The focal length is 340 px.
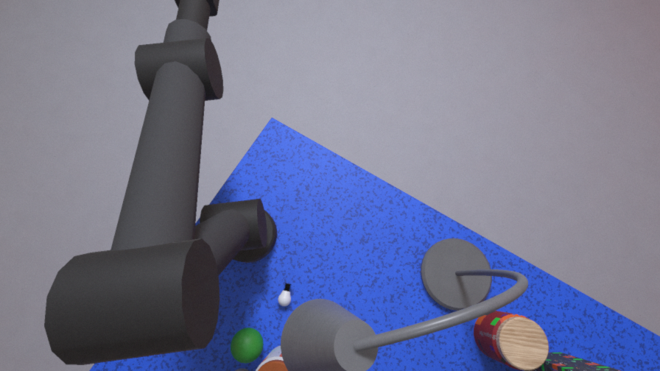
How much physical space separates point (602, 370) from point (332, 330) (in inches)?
18.41

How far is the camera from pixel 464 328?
0.630m

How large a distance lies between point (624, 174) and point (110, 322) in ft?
6.616

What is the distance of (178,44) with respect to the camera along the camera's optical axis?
451 millimetres

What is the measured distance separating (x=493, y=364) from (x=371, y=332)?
1.523 feet

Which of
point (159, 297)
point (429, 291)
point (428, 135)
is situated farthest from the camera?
point (428, 135)

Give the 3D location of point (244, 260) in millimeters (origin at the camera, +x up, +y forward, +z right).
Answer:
(-139, 630, -160)

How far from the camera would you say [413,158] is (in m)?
1.581

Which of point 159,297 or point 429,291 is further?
point 429,291

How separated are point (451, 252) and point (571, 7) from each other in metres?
1.918

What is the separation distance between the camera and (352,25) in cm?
178.5

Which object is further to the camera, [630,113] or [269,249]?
[630,113]

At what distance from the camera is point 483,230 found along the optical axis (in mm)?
1489

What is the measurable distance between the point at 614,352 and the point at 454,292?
30.8 centimetres

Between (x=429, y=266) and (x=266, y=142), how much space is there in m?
0.420

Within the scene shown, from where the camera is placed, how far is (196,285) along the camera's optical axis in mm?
257

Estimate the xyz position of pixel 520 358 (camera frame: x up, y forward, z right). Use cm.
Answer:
(-26.8, 52.6, 29.6)

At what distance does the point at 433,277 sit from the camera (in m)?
0.638

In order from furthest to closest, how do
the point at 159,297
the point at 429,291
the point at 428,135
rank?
the point at 428,135, the point at 429,291, the point at 159,297

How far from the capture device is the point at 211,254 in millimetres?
300

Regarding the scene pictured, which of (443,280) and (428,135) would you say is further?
(428,135)

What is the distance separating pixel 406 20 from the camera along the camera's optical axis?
1.795 m

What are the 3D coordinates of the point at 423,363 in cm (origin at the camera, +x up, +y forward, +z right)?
(-32.3, 61.4, 17.0)
